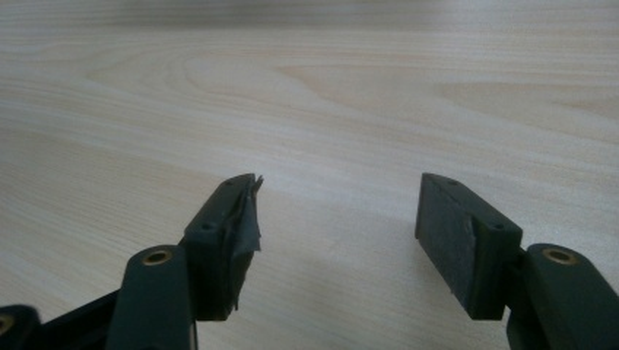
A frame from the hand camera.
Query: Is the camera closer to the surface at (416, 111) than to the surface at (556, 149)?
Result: nope
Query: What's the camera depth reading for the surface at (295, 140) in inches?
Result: 6 inches
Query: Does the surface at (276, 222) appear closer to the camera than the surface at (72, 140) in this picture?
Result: yep
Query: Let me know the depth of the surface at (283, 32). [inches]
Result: 7 inches
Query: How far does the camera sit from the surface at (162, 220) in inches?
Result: 6 inches
